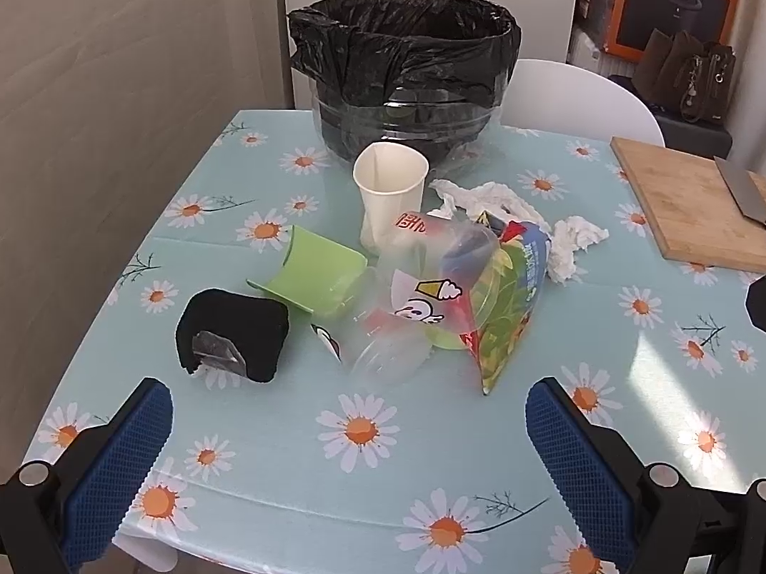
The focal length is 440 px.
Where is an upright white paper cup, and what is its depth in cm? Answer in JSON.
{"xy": [389, 195], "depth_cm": 35.7}
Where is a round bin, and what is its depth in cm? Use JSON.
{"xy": [406, 81], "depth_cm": 37.8}
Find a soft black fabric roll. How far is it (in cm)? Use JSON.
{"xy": [234, 334], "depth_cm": 30.7}
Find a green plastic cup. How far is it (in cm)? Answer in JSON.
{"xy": [320, 273], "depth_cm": 38.3}
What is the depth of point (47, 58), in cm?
46.4
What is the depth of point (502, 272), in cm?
27.9
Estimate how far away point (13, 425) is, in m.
0.454
